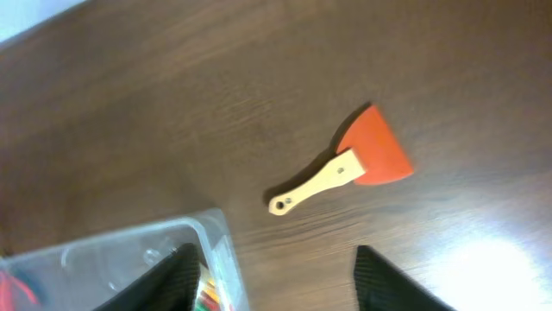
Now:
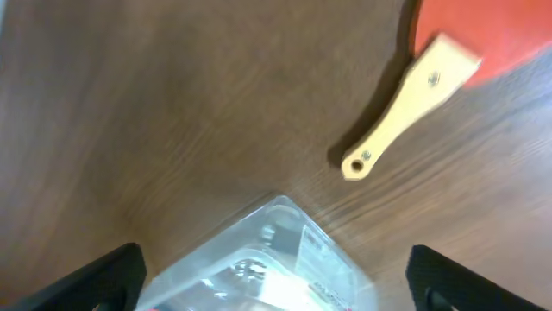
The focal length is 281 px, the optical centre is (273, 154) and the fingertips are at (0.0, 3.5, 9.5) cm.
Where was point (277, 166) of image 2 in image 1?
[226, 186]
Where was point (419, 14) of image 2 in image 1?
[345, 134]
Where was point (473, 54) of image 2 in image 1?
[364, 166]
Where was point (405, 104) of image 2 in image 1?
[321, 179]
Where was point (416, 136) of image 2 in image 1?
[321, 202]
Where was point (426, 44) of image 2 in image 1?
[343, 150]
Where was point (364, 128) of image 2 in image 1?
[293, 185]
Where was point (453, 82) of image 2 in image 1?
[349, 177]
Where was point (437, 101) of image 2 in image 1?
[338, 184]
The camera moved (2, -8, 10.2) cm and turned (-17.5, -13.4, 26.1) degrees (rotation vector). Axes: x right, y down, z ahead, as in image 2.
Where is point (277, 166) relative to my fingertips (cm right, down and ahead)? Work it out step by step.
In image 1: (226, 186)
Lens distortion: small
Corrected for the turn = (226, 186) rotated by (17.5, 13.4, -26.1) degrees = (290, 105)
Shift in y = 105 - 166 = -61 px
Pixels from centre = 105 - 154 = -49 px
Depth = (focal length * move down - pixels from centre * move ahead) / shift = (281 * (-8) - (-49) * 10.2) / (-61) = (-2248 - (-499.8)) / (-61) = -1748.2 / (-61) = 28.7 cm
Right of the camera = (x - centre x) * depth / focal length = (277 - 273) * 28.7 / 281 = 0.4 cm
Down from the camera = (y - centre y) * depth / focal length = (166 - 154) * 28.7 / 281 = 1.2 cm
From the fingertips = (right, down, depth) - fingertips = (0.4, 1.2, 28.7) - (0.0, 3.5, 9.5) = (0.4, -2.3, 19.2) cm
Would the fingertips close on that exact spot? no
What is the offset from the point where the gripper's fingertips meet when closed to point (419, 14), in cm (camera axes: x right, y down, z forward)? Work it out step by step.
In image 1: (345, 134)
Lens distortion: small
Corrected for the turn = (345, 134) rotated by (17.5, 13.4, -26.1) degrees = (388, -14)
Shift in x = 388 - 419 = -31 px
Pixels from centre = 388 - 273 = 115 px
Depth = (focal length * move right - pixels from centre * move ahead) / shift = (281 * 2 - 115 * 10.2) / (-31) = (562 - 1173) / (-31) = -611 / (-31) = 19.7 cm
Right of the camera: about 10.4 cm
Down from the camera: about -10.0 cm
From the fingertips = (right, down, depth) - fingertips = (10.4, -10.0, 19.7) - (0.0, 3.5, 9.5) = (10.4, -13.5, 10.2) cm
Would the fingertips close on that exact spot? no
